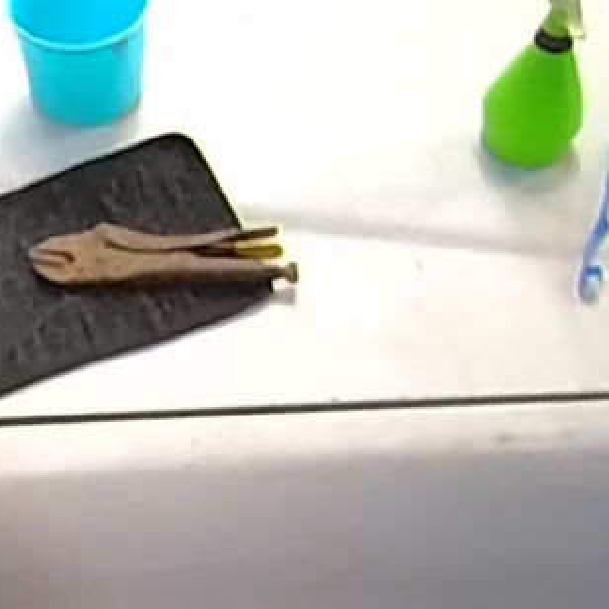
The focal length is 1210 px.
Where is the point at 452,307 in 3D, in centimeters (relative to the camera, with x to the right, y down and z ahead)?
(12.0, 0.2, 99.8)

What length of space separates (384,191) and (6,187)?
1.065 feet

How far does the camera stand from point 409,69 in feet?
3.378

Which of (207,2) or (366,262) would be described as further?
(207,2)

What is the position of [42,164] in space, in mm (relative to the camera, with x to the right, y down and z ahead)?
(-225, -121, 1019)

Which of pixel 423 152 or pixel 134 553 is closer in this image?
pixel 134 553

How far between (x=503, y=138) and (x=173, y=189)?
0.911 ft

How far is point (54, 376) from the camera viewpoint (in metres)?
0.919

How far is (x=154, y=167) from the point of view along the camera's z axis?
1.022m

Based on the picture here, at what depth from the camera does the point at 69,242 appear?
3.218 feet

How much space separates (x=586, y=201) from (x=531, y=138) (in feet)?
0.228

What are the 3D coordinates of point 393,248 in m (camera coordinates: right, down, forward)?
(0.073, -0.046, 0.996)

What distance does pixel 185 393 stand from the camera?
2.984 ft

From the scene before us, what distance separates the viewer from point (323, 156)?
3.523 ft

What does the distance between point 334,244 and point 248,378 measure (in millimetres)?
132

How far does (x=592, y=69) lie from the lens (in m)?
1.066

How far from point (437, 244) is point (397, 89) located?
5.44 inches

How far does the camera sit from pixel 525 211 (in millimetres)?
1013

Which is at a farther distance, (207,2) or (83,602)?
(207,2)

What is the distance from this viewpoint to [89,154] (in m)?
1.025

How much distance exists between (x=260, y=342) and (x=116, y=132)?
23.5cm
